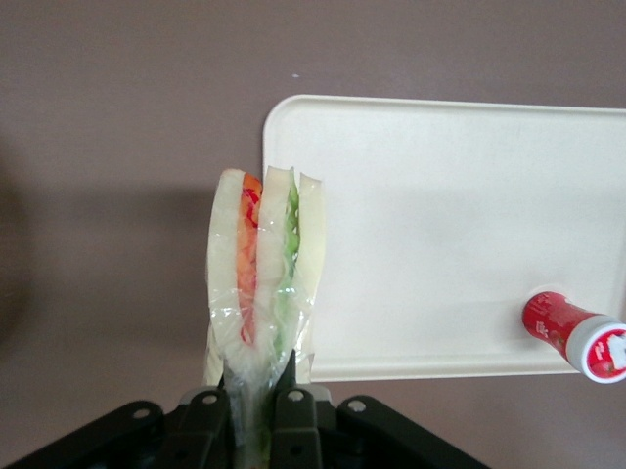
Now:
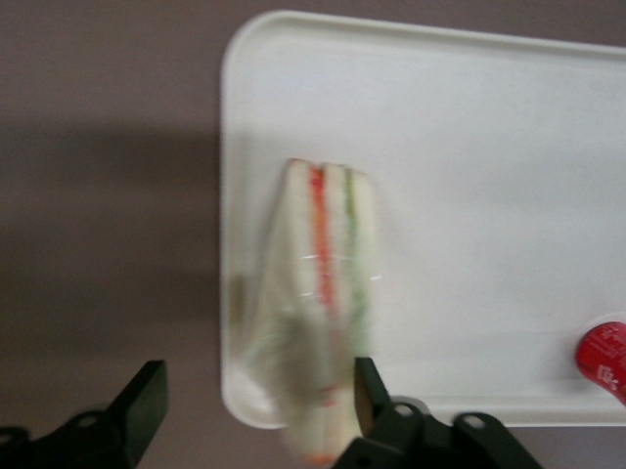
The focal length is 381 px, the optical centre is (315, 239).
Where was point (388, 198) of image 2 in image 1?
[375, 209]
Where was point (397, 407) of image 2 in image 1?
on the gripper
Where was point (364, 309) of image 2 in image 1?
moved
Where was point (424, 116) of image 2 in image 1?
[394, 153]
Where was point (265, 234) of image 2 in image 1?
hidden
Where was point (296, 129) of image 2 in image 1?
[311, 166]
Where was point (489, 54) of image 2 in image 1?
[433, 112]
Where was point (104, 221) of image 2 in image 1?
[184, 233]
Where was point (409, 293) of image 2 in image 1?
[395, 275]
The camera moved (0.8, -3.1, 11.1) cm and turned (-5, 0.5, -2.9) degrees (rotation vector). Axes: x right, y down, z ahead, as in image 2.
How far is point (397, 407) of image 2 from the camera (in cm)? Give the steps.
Match in image 1: it moves with the camera, so can't triangulate
Depth by eye ≈ 11.1 cm
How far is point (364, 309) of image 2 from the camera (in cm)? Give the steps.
Match in image 1: it moved, so can't triangulate
Depth by eye ≈ 19.4 cm
